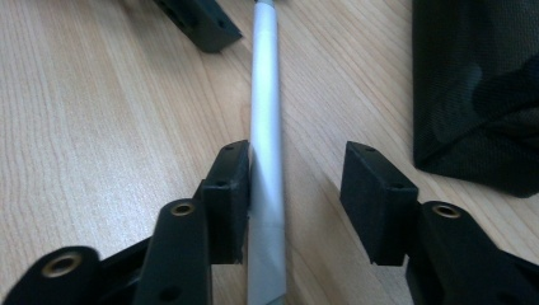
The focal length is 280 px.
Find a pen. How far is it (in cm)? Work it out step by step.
Location: (266, 115)
Edge pixels: (251, 152), (281, 152)
Apparent size = 281 − 251 = 30 px
Physical size ≈ 1.1 cm
Distance = focal length × physical size ÷ apparent size = 280 × 1.1 ÷ 30 = 10.3 cm
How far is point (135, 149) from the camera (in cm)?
11.6
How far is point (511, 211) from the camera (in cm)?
11.2
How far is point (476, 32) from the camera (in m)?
0.088
